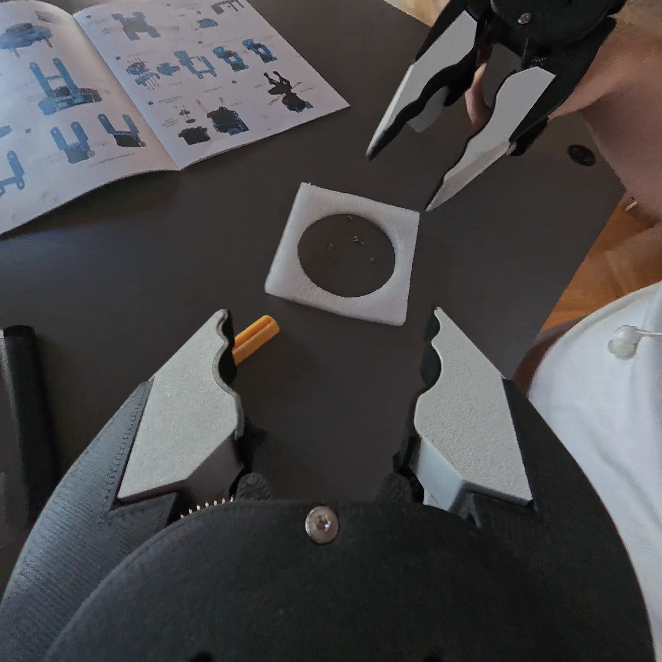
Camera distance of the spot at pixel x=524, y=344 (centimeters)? 24.0cm
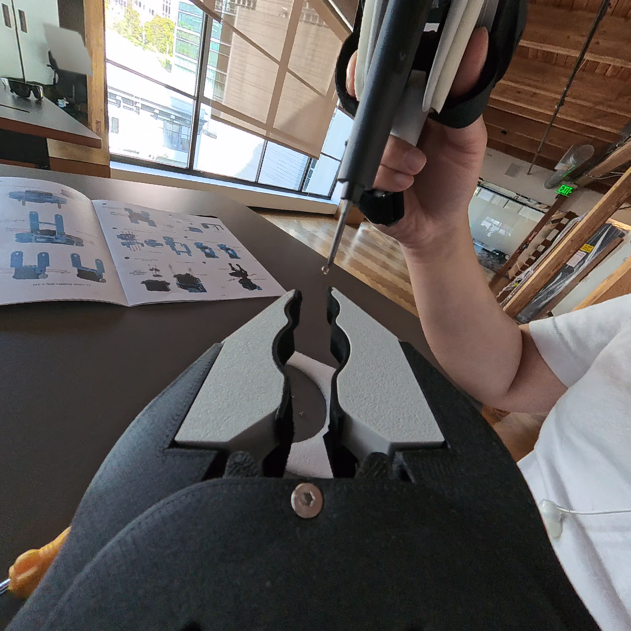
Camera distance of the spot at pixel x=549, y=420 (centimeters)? 23.9cm
